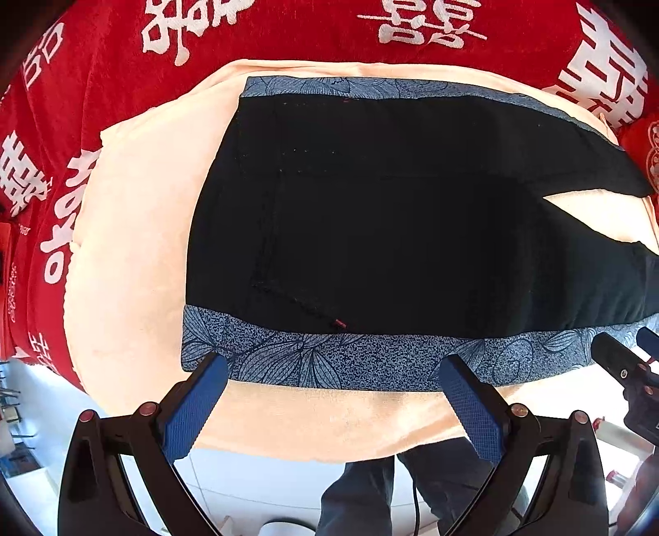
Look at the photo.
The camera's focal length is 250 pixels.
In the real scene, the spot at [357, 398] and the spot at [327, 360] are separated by 51 millimeters, point to point.
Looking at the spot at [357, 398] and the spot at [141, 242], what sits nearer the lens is the spot at [357, 398].
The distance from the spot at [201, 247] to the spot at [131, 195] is 192 millimeters.
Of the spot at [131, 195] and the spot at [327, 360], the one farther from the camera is the spot at [131, 195].
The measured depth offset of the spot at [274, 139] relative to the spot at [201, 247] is 34 millimeters.
